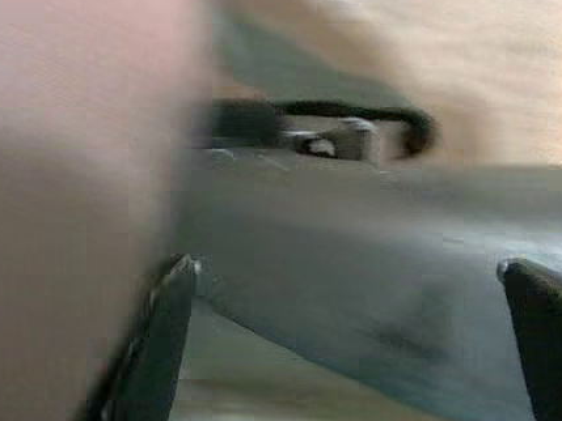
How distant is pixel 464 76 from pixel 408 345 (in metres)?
0.46

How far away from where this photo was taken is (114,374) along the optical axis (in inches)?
2.98

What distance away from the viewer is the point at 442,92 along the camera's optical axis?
0.54m

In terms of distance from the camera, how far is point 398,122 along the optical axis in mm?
538

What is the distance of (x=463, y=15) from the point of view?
52.5 centimetres

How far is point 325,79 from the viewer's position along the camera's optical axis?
0.52m

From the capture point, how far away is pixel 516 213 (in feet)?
0.46

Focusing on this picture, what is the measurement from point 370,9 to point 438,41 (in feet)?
0.26

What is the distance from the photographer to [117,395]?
7.4 cm

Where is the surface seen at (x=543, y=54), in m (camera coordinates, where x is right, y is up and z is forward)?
(0.277, 0.165, 0.544)

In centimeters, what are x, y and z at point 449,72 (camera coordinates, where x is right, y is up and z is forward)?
(17.4, 14.3, 53.6)

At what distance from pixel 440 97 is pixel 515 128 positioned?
0.303 ft

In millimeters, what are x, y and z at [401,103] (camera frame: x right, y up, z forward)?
(124, 110, 539)

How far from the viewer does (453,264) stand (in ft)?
0.45

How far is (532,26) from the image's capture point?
536 millimetres
